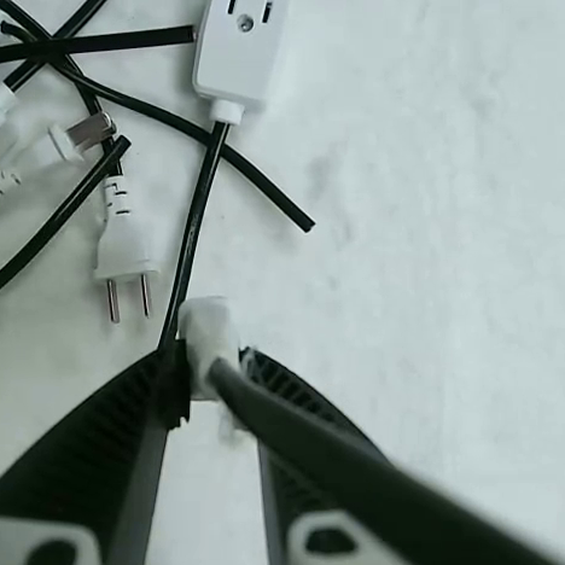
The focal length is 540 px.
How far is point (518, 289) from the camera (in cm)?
20.0
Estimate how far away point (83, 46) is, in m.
0.197
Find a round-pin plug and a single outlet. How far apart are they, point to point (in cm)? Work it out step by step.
Round-pin plug: pixel (126, 248), depth ≈ 19.9 cm
Single outlet: pixel (240, 36), depth ≈ 18.2 cm
Gap across the image ≈ 8.1 cm
Depth gap = 19.9 − 18.2 = 1.7 cm
Straight-line distance = √(gap across the image² + depth gap²) = √(8.1² + 1.7²) = 8.3 cm
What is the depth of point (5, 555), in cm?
7.1
